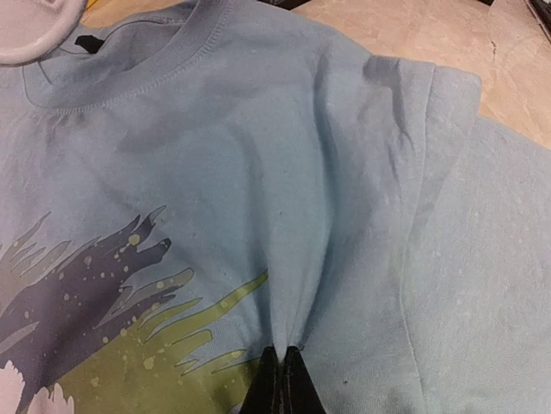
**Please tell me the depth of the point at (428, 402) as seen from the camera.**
I'd estimate 0.083 m.

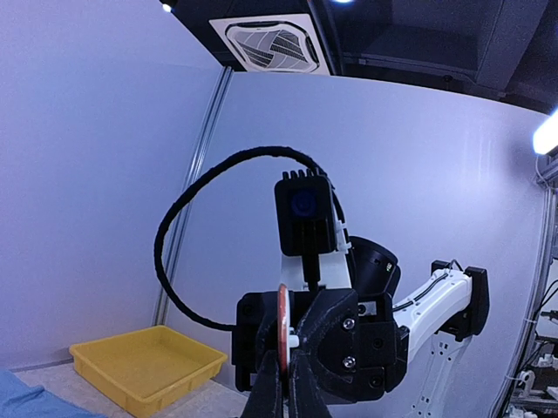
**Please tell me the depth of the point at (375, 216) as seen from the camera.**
I'd estimate 0.749 m.

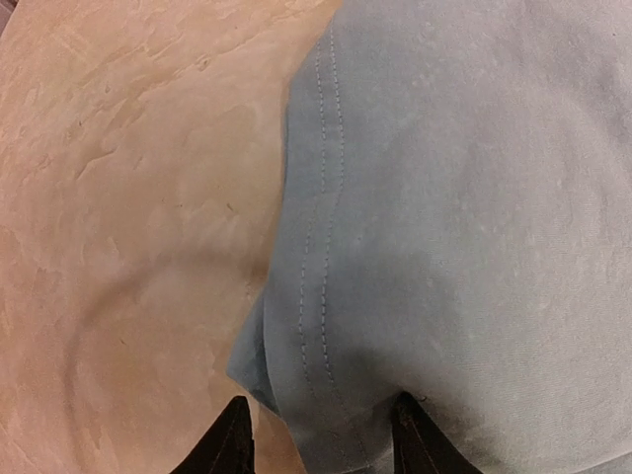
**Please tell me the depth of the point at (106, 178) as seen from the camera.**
I'd estimate 0.138 m.

